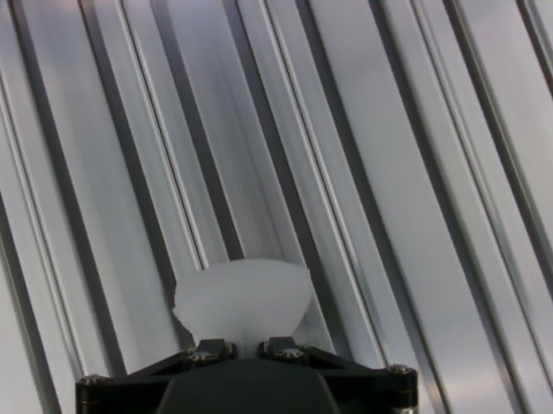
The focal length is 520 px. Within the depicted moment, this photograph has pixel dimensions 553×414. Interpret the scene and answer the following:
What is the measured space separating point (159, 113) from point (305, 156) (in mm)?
88

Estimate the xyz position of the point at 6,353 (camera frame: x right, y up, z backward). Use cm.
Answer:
(-15.0, -8.1, -28.2)

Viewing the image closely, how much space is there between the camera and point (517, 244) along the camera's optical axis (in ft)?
0.955

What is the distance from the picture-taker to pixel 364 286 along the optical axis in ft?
0.944

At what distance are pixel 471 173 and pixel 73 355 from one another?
0.796 ft

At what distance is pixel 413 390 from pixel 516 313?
0.183 meters

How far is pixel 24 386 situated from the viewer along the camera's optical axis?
0.280 m

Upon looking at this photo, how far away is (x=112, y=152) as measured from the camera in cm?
29.5

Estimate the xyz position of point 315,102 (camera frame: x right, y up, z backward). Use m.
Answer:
(0.022, 0.059, -0.299)

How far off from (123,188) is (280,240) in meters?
0.094

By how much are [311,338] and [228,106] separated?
0.455 feet

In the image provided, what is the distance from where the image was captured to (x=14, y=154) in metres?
0.294

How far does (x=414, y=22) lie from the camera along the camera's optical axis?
30.4 centimetres

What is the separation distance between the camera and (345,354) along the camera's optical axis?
284 mm

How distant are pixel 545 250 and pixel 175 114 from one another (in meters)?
0.218

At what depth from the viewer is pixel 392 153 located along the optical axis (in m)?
0.296

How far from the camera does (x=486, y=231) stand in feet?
0.957

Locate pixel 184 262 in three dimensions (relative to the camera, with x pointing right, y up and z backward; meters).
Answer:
(-0.051, -0.031, -0.288)
